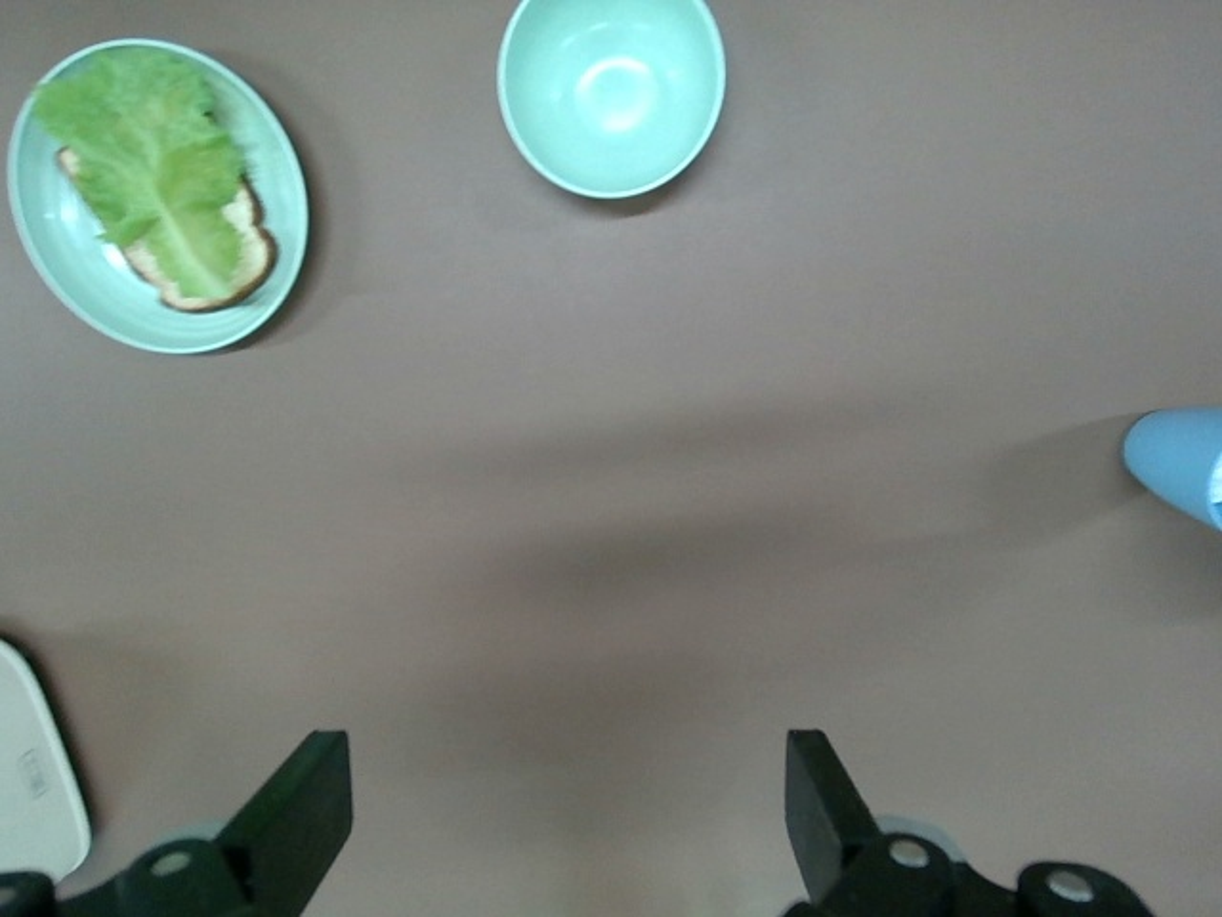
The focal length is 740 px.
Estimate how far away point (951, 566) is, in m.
0.564
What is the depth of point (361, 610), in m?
0.589
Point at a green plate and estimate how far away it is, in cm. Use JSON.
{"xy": [83, 268], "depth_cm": 51.5}
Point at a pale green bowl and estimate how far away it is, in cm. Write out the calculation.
Position in the image: (608, 85)
Endpoints: (499, 99), (722, 99)
Size in pixels = 722 - 499 = 223 px
Real size ≈ 13.6 cm
Depth = focal length · real size / size in pixels = 740 · 13.6 / 223 = 45.1 cm
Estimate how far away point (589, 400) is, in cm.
54.3
